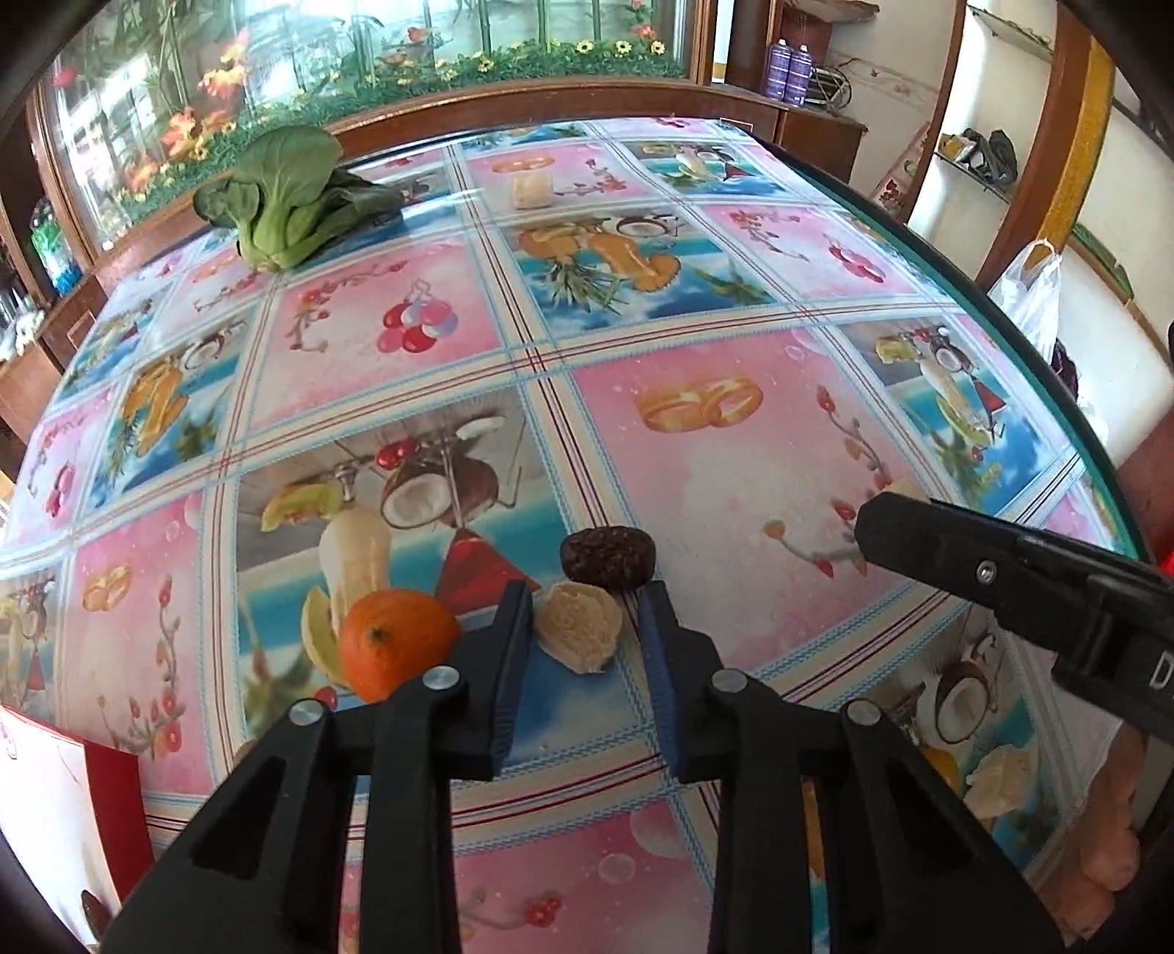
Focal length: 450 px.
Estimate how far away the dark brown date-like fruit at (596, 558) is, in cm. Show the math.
True size ≈ 2.7 cm
Opposite edges: (560, 558), (655, 558)
Apparent size = 655 - 560 = 95 px
Depth = focal length · true size / apparent size = 450 · 2.7 / 95 = 12.8 cm
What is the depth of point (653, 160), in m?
0.324
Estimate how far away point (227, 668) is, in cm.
10.9
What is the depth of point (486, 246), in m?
0.234
